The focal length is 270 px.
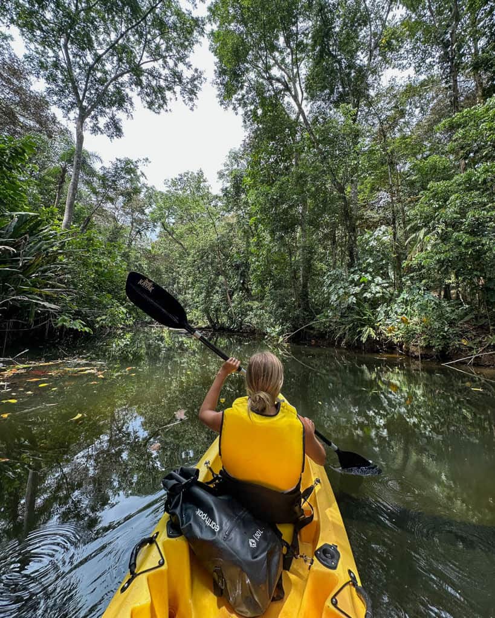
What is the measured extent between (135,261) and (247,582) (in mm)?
18747

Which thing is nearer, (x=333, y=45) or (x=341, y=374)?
(x=341, y=374)

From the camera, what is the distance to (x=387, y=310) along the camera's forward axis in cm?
783

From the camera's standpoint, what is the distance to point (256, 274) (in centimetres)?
1173

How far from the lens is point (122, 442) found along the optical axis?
9.64 feet

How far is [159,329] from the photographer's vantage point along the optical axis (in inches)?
723

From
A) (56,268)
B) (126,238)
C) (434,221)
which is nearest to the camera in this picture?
(56,268)

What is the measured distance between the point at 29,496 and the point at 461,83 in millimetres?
13122

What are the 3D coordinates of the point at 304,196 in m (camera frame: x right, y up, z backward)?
(1.94, 3.82, -9.22)

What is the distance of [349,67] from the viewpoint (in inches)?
376

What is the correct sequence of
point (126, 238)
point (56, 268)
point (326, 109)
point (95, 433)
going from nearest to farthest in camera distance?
point (95, 433) < point (56, 268) < point (326, 109) < point (126, 238)

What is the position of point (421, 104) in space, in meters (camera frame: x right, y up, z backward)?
(5.98, 7.05, -9.35)

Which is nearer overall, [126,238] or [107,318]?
[107,318]

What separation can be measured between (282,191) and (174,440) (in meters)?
8.68

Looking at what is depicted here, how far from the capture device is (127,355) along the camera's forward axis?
24.7 feet

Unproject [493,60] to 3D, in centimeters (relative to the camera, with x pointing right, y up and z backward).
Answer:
(595, 603, -658)

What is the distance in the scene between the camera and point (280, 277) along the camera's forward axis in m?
11.6

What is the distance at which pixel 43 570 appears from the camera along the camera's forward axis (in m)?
1.46

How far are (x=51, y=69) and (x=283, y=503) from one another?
40.4ft

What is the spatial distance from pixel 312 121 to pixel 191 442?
1115 centimetres

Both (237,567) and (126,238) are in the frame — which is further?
(126,238)

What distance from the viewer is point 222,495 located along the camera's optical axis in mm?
1249

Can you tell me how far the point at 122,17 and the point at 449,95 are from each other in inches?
409
